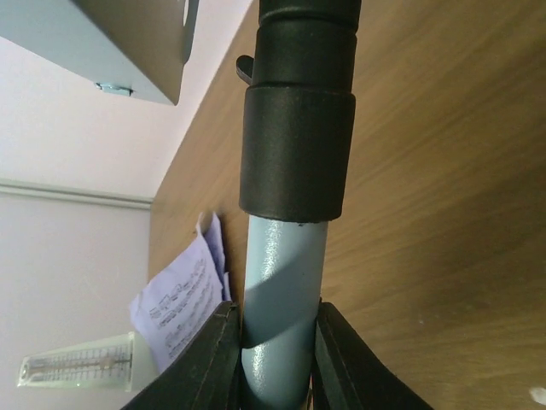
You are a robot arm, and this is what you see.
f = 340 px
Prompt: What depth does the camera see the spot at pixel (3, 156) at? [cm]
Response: 67.4 centimetres or so.

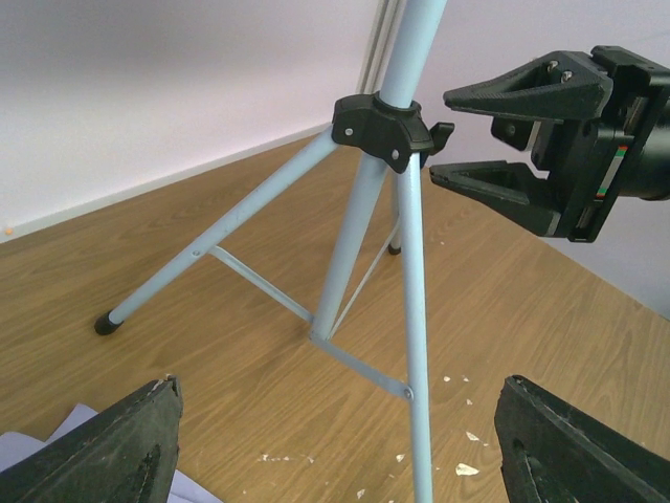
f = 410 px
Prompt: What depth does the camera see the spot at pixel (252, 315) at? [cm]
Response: 44.1 centimetres or so.

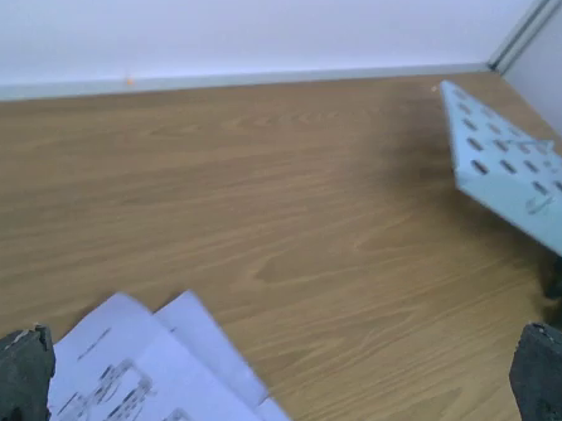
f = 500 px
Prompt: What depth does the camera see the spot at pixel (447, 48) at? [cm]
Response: 74.1 centimetres or so.

